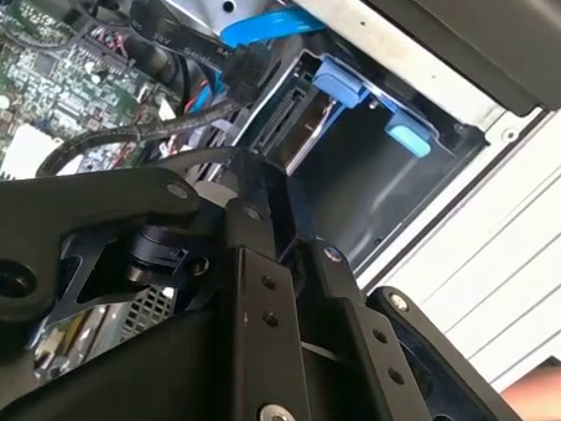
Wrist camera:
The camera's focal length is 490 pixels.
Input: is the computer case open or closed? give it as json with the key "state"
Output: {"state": "open"}
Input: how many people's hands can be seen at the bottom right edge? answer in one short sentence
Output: there's one, just partly in view.
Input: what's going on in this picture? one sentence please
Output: a black robot gripper is reaching over an opened-up computer, with a green circuit board, cables and a drive bay with blue plastic tabs in view.
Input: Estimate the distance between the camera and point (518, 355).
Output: 44.3 centimetres
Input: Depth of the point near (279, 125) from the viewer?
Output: 18.2 centimetres
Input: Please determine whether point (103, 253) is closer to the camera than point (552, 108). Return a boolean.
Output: true
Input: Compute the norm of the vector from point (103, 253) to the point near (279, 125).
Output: 9.7 centimetres
